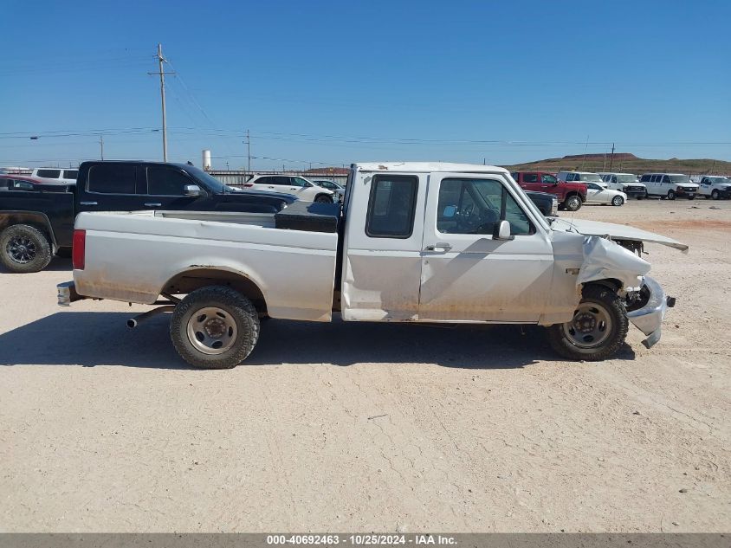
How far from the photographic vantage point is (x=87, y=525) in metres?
3.10

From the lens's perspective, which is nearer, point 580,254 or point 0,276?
point 580,254

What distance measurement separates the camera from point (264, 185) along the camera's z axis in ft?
94.2

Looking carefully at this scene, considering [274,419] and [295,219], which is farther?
[295,219]

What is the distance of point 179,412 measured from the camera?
14.5ft

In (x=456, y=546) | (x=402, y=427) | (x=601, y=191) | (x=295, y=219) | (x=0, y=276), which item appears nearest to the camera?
(x=456, y=546)

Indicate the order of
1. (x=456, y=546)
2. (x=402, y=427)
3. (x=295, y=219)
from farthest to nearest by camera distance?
(x=295, y=219)
(x=402, y=427)
(x=456, y=546)

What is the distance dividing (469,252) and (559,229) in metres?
1.02

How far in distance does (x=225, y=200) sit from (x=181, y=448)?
21.3ft

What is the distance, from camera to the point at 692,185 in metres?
41.5

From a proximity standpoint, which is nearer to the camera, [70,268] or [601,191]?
[70,268]

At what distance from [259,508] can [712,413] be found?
3602mm

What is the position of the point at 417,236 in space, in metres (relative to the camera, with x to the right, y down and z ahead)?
(0.47, -0.34, 5.20)

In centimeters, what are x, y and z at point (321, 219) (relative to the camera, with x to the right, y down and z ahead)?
(-39, -49, 517)

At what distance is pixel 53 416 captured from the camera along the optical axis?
433 centimetres

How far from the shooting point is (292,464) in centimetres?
371

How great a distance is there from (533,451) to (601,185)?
1317 inches

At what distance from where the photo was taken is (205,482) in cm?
349

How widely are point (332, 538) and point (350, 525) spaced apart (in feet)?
0.45

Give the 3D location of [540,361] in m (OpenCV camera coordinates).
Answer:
(1.73, 0.87, 5.68)

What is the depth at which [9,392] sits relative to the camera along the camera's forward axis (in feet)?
15.6

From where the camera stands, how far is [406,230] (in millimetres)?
5226

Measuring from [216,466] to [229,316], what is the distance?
1.82 meters
